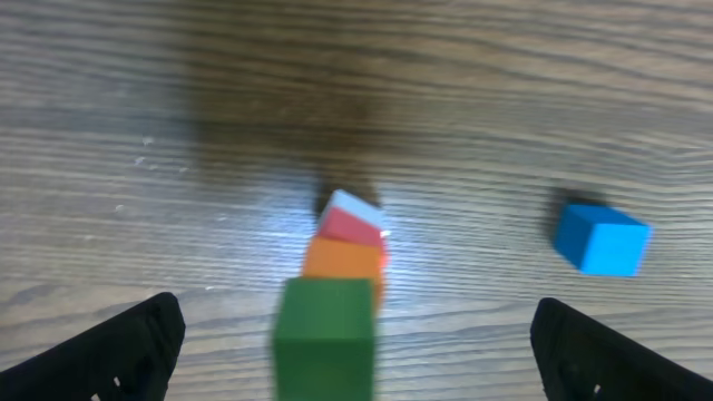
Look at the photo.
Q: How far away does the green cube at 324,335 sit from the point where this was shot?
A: The camera is 3.4 inches from the green cube at 324,335.
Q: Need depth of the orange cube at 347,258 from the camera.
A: About 4.7 inches.
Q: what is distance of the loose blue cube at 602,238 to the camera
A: The loose blue cube at 602,238 sits about 6.4 inches away.
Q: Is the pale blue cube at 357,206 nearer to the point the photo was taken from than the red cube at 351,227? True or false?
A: false
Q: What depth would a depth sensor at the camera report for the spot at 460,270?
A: 7.7 inches, roughly.
